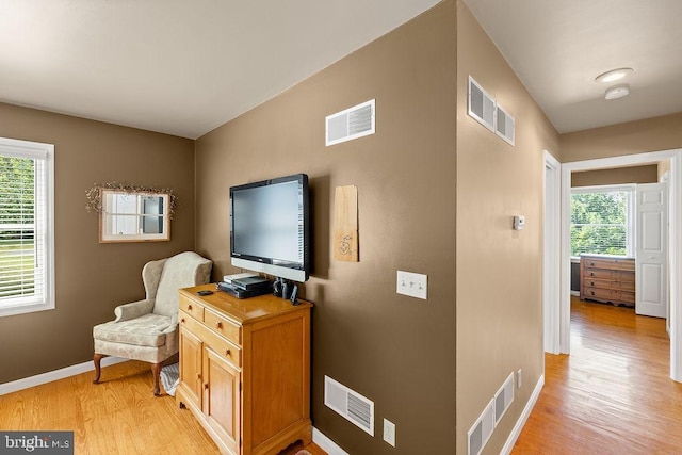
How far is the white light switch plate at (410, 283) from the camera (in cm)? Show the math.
Edges: (396, 285), (427, 285)
Physical size ≈ 15.8 cm
Size in the image = 427 - 396 = 31 px
Focal length ≈ 300 px
Distance = focal length × physical size / size in the image = 300 × 15.8 / 31 = 152.9 cm
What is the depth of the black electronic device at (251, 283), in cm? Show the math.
Edges: (230, 281), (272, 285)
Physical size ≈ 31.0 cm
Size in the image = √((272 - 230)² + (285 - 281)²) = 42 px
Distance = focal length × physical size / size in the image = 300 × 31.0 / 42 = 221.4 cm
